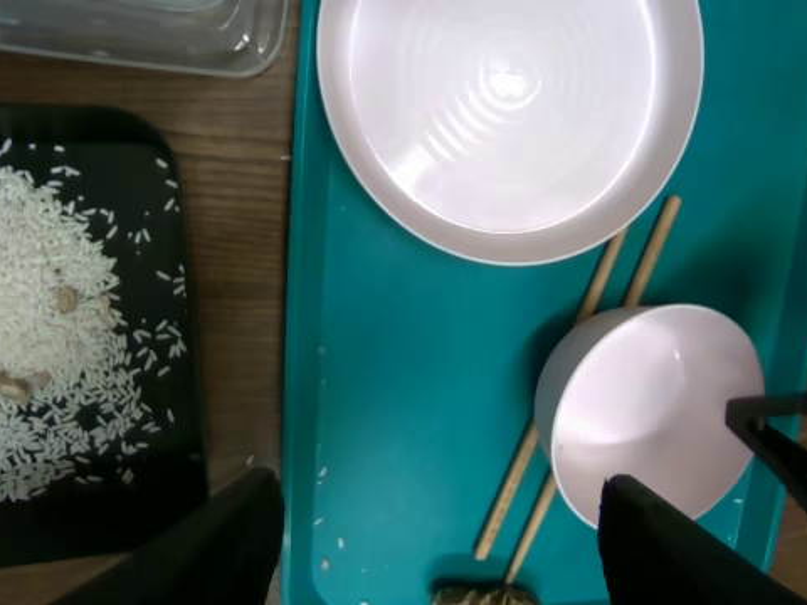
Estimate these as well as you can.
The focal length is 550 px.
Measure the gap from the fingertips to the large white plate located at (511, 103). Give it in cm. Around 22.2 cm
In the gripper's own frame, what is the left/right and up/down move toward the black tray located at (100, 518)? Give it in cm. 16.5 cm to the left and 13.5 cm down
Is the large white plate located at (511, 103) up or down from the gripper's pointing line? Up
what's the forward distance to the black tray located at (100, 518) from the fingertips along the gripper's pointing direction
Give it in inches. Around 4.6 in
